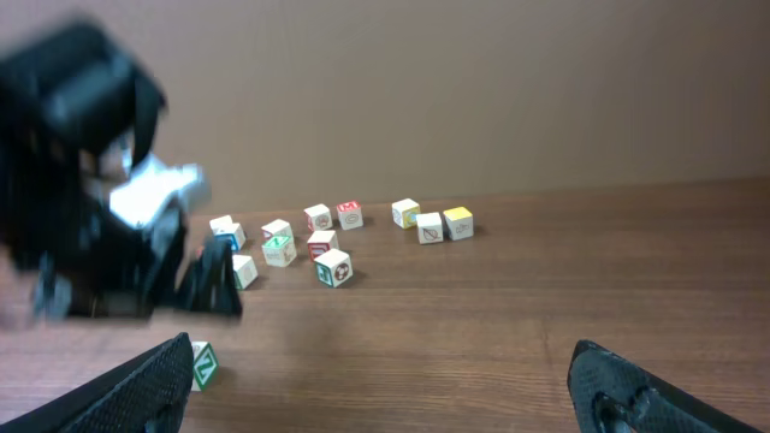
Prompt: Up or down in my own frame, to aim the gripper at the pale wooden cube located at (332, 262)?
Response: Down.

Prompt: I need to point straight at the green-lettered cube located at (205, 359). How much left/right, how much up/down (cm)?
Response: 15 cm to the left, 18 cm down.

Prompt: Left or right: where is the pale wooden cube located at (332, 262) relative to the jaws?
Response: Left.

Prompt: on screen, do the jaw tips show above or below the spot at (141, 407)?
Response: Above.

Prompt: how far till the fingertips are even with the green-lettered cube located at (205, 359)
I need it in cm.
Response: Roughly 18 cm.

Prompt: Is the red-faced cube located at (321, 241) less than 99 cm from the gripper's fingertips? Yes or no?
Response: Yes.

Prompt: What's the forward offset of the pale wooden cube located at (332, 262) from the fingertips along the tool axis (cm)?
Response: Roughly 31 cm.

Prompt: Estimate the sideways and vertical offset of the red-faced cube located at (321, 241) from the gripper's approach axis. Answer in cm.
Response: 8 cm to the left, 16 cm down.

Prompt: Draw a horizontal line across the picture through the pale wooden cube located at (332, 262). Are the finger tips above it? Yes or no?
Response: No.

